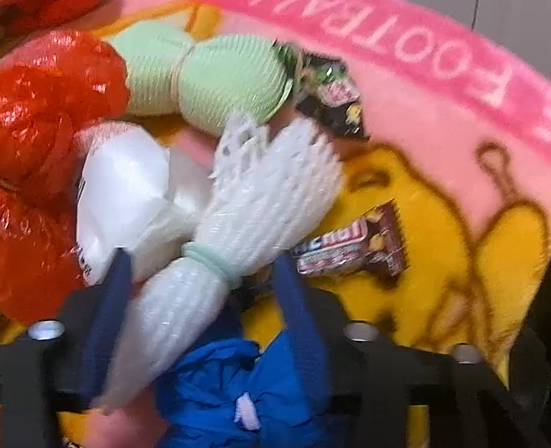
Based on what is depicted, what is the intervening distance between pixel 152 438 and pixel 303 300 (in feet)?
0.312

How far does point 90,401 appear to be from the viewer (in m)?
0.063

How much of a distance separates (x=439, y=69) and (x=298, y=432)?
0.222m

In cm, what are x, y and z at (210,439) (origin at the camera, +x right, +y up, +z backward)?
(-1.8, -7.5, -11.2)

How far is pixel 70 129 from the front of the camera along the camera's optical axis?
0.402 ft

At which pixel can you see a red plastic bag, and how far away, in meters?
[37,164], 0.116 meters

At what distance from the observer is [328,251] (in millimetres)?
149

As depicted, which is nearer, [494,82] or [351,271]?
[351,271]

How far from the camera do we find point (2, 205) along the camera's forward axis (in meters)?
0.113

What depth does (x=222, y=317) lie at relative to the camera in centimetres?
13.2

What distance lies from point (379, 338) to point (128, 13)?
366 mm

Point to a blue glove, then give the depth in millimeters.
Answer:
[237,419], 114 millimeters

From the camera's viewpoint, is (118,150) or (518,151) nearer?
(118,150)

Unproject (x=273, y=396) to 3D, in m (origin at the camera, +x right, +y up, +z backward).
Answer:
(0.002, -0.057, -0.113)

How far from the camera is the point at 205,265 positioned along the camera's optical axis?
119mm

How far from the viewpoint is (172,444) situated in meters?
0.111

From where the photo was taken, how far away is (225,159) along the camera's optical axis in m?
0.140

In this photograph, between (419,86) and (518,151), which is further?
(419,86)

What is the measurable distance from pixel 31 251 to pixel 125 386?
0.205 feet

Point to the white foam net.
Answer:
(207,254)
